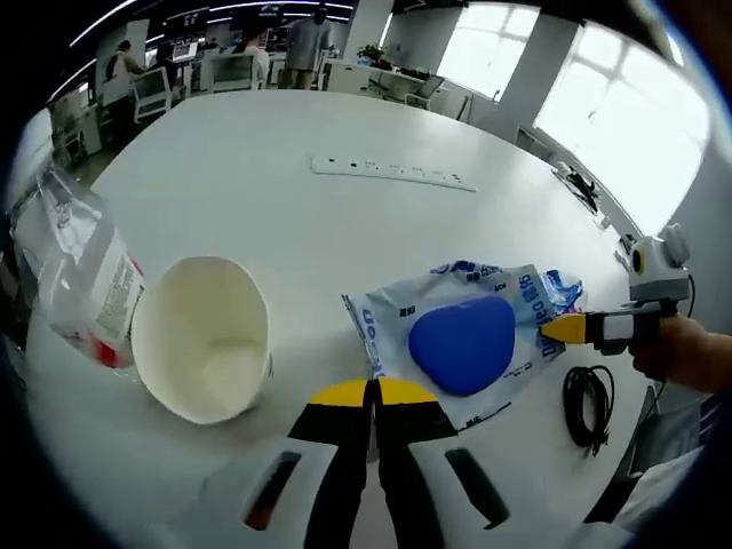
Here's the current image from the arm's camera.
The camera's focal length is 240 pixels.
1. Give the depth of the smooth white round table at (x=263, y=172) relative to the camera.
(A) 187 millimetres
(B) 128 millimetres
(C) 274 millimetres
C
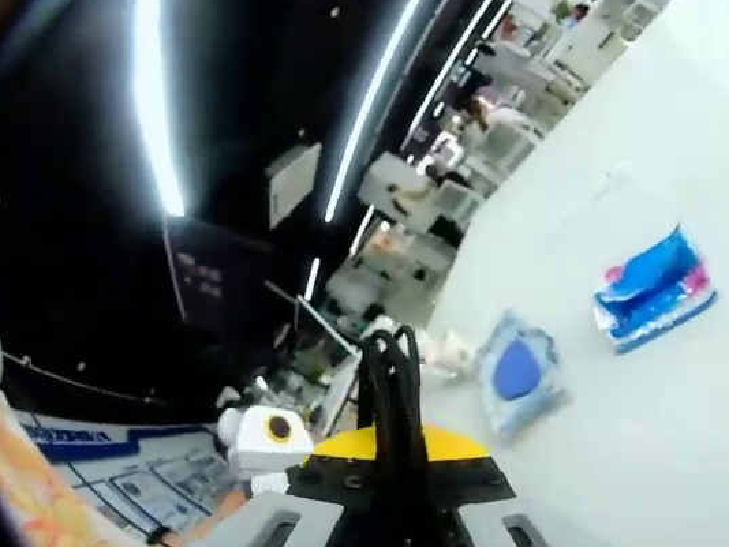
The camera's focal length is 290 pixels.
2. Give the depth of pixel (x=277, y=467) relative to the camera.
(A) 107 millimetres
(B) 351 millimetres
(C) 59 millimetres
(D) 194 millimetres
D
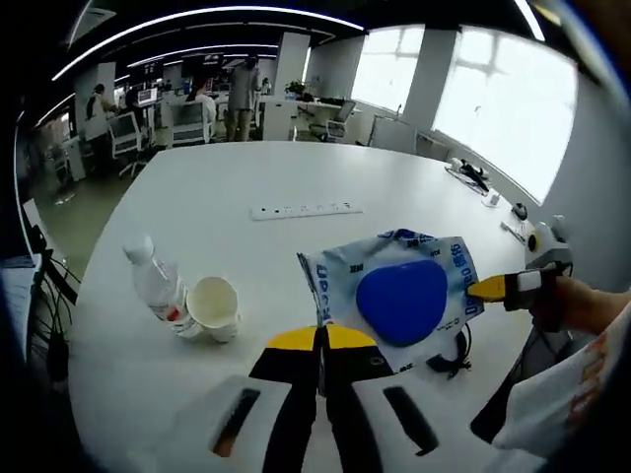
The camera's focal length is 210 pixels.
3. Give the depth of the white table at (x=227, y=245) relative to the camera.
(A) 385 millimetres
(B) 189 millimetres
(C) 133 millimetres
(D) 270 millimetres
A
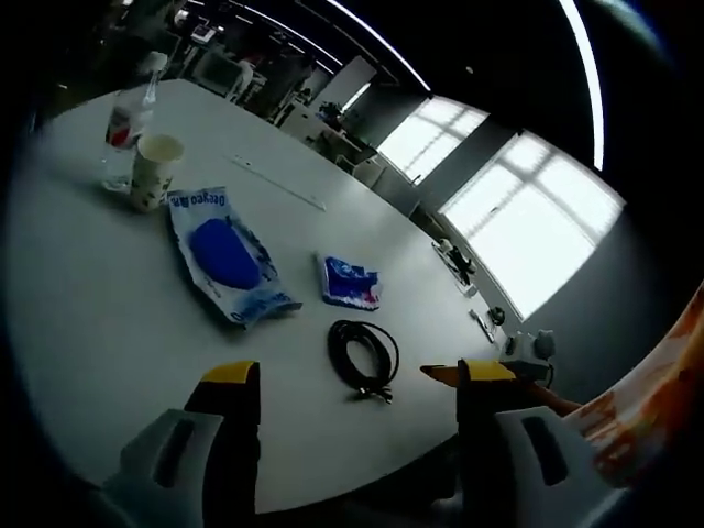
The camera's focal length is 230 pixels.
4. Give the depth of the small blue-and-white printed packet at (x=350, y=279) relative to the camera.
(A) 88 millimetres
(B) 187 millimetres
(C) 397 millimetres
C
